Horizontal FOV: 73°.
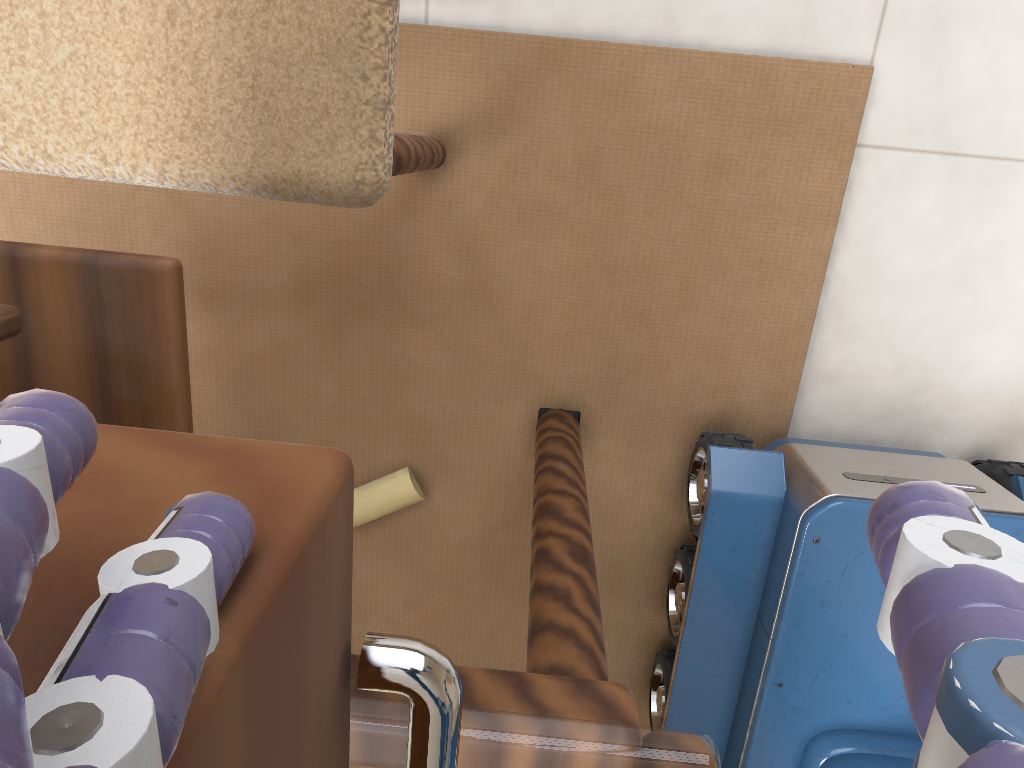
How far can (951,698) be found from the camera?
7.4 cm

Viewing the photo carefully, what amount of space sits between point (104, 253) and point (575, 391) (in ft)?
2.752

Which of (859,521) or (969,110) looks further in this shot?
(969,110)

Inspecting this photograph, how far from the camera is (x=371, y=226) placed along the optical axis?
1014 mm

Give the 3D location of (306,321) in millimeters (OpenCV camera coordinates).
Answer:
(-316, -96, 1065)

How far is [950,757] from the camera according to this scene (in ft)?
0.243

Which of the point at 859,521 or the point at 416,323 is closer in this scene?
the point at 859,521

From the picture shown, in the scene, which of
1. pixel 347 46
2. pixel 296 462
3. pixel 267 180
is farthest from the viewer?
pixel 267 180

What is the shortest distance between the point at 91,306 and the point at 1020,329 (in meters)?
1.189

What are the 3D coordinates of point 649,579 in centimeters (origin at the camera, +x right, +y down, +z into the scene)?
(23.5, 33.3, 118.2)

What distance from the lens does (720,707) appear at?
102.5 cm

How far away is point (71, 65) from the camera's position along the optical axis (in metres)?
0.513

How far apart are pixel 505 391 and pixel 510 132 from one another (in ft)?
1.252

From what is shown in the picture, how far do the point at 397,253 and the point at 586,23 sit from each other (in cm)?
40.7

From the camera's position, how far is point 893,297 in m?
1.023

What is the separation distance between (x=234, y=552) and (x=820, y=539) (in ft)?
2.850

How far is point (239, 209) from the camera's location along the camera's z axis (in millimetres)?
1015

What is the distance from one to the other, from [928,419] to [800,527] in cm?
37.8

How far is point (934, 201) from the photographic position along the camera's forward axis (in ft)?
3.206

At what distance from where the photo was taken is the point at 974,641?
0.080 m

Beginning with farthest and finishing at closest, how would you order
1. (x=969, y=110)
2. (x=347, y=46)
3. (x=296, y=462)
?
1. (x=969, y=110)
2. (x=347, y=46)
3. (x=296, y=462)

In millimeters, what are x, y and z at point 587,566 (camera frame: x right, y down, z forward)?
(75, 182, 693)

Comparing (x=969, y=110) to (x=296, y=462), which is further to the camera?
(x=969, y=110)
